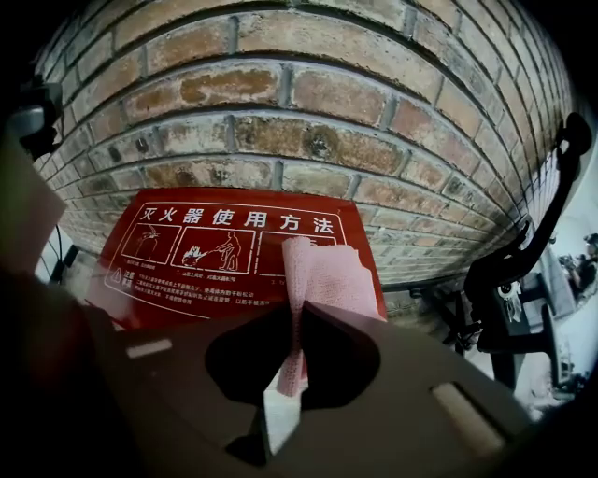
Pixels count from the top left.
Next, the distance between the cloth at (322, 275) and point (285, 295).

3.6 cm

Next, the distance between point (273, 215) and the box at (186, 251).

10.3 cm

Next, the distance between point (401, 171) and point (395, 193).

4.4 cm

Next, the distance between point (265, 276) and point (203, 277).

5.8 cm

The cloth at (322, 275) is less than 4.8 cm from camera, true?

nope

